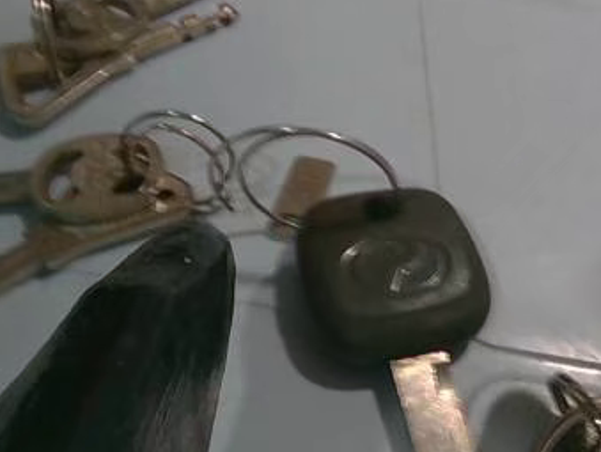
(1) Of the point at (291,80) and the black-headed key @ (394,275), which one is farther from the camera?
Solution: The point at (291,80)
(2) What's the depth of the point at (231,199) in this frame? A rough figure will do.
Solution: Approximately 14cm
(3) how far apart the black-headed key @ (394,275) and the point at (231,199)
A rough figure will do.
Solution: Approximately 4cm
(4) Is the point at (300,280) located more distant from the camera compared to the point at (261,77)? Reply YES or NO.
Solution: NO
(5) How far is it from the point at (300,280) over to the point at (261,77)? A rough figure will do.
Solution: Approximately 6cm
(6) Tell which is farther away: the point at (339,187) or the point at (234,25).
Solution: The point at (234,25)
